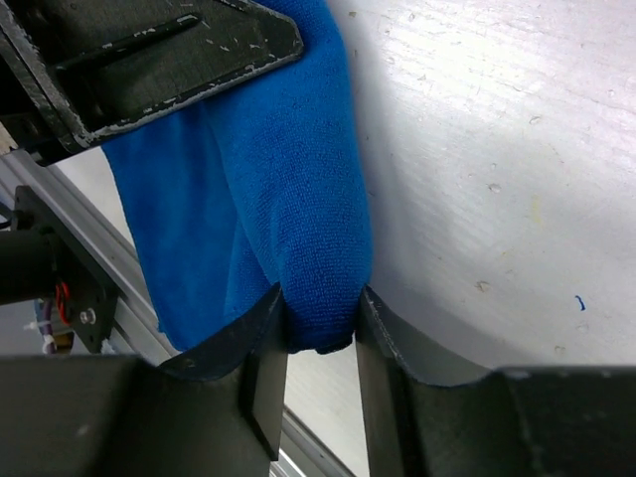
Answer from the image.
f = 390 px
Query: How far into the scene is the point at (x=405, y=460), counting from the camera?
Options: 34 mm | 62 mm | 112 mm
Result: 62 mm
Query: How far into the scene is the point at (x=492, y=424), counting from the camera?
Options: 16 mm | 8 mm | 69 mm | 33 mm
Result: 33 mm
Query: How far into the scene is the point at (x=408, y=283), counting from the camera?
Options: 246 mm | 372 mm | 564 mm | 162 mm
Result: 162 mm
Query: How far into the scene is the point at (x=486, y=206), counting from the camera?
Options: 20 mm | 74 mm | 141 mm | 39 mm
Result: 141 mm
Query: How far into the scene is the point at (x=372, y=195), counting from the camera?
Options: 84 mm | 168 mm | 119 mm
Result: 168 mm
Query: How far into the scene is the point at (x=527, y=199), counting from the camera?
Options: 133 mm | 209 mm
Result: 133 mm
